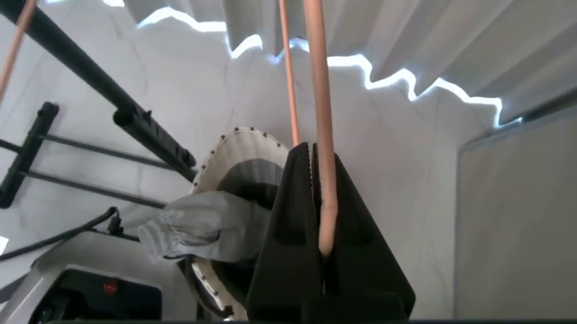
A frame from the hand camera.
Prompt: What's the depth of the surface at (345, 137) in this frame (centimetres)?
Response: About 118.1 cm

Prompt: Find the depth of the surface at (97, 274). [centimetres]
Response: About 73.3 cm

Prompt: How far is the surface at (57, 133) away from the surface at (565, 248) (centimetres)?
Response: About 167.6 cm

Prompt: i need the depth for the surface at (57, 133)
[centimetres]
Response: About 111.5 cm

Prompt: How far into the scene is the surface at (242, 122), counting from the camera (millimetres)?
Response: About 1164 mm

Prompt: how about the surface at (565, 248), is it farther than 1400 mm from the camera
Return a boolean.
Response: False

